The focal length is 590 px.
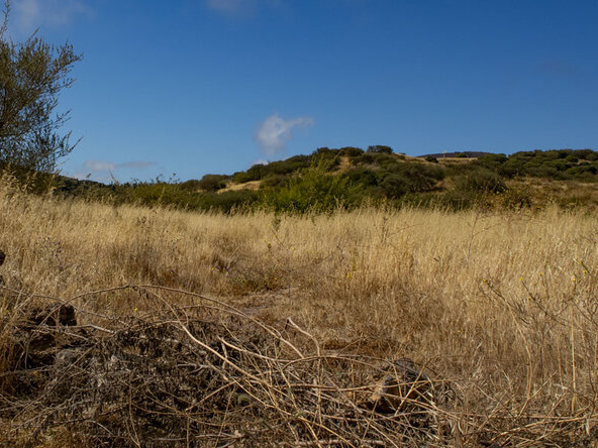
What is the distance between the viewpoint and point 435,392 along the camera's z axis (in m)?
2.93

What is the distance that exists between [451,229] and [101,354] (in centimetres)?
642

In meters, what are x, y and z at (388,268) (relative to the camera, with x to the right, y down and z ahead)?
(0.86, 0.47, 6.98)

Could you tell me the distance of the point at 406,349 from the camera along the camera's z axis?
493 centimetres

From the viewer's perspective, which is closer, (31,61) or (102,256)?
(102,256)

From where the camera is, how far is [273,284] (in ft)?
24.3

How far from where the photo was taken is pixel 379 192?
20505 mm

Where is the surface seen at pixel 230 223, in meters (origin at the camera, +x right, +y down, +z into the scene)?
(-1.45, -0.01, 12.08)

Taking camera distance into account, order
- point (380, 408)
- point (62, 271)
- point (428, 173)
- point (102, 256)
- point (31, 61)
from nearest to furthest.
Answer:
point (380, 408) → point (62, 271) → point (102, 256) → point (31, 61) → point (428, 173)

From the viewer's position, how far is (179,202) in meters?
15.6

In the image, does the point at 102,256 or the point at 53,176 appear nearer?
the point at 102,256

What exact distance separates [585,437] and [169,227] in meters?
7.52

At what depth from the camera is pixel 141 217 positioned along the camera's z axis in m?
9.61

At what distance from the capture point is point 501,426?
2.59 meters

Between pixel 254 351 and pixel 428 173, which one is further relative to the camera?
pixel 428 173

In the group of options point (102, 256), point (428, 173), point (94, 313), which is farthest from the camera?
point (428, 173)

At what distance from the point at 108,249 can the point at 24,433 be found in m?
4.43

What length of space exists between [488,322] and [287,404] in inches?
105

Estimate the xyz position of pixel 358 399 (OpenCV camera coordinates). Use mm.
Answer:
(214, 758, 2816)

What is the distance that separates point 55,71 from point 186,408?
36.9 feet

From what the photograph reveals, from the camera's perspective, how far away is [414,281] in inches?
262

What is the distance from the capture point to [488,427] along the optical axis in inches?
99.6

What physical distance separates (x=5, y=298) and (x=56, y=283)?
1.05 m
